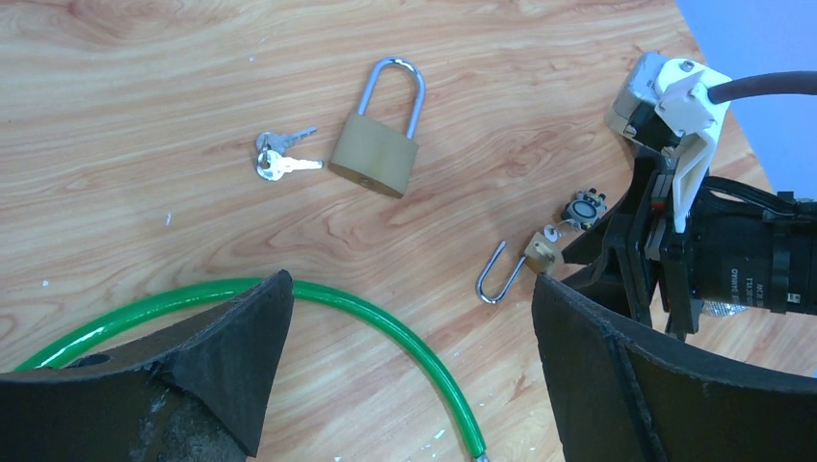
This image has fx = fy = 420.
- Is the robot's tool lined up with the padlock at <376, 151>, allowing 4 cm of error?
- Nope.
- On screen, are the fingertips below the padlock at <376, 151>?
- Yep.
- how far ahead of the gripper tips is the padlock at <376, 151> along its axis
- 15 cm.
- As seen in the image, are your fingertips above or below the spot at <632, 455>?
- Above.
